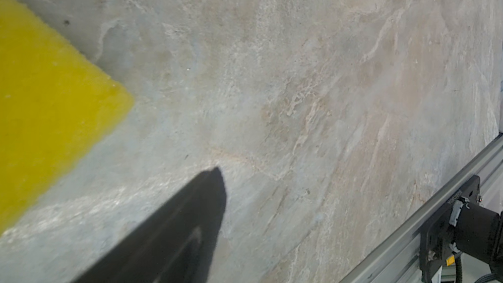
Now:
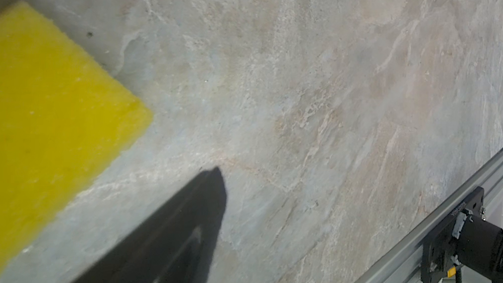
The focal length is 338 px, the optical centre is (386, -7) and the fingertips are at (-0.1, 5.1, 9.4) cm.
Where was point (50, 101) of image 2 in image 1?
[27, 85]
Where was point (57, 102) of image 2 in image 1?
[34, 85]
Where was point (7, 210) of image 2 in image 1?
out of view
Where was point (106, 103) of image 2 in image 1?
[84, 87]
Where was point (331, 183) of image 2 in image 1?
[322, 172]
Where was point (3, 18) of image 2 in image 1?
out of view
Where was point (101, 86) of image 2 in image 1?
[79, 69]
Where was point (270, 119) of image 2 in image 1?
[256, 107]
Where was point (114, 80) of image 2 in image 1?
[93, 65]
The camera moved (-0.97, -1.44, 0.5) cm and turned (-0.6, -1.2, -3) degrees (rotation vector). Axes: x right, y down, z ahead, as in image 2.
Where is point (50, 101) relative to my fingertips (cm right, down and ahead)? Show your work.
In image 1: (27, 85)
Lens distortion: small
Without the rotation = (27, 85) rotated by (0.6, 1.2, 3) degrees = (39, 61)
Shift in y = 61 - 101 = -40 px
Pixels from centre = 61 - (-7) = 68 px
Depth = (focal length * move down - pixels from centre * move ahead) / shift = (338 * (-1.44) - 68 * 0.5) / (-40) = (-486.72 - 34) / (-40) = -520.72 / (-40) = 13.0 cm
Right of the camera ~ -12.9 cm
Down from the camera ~ 3.9 cm
From the fingertips = (right, down, depth) - fingertips = (-12.9, 3.9, 13.0) - (-0.1, 5.1, 9.4) = (-12.8, -1.2, 3.6) cm
Between the fingers? no
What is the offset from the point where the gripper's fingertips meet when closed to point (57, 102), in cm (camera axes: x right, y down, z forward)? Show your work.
In image 1: (34, 85)
Lens distortion: small
Without the rotation = (34, 85) rotated by (0.6, 1.2, 3) degrees = (45, 61)
Shift in y = 61 - 102 = -41 px
Pixels from centre = 61 - (-7) = 68 px
Depth = (focal length * move down - pixels from centre * move ahead) / shift = (338 * (-1.44) - 68 * 0.5) / (-41) = (-486.72 - 34) / (-41) = -520.72 / (-41) = 12.7 cm
Right of the camera ~ -12.4 cm
Down from the camera ~ 3.8 cm
From the fingertips = (right, down, depth) - fingertips = (-12.4, 3.8, 12.7) - (-0.1, 5.1, 9.4) = (-12.3, -1.3, 3.3) cm
Between the fingers? no
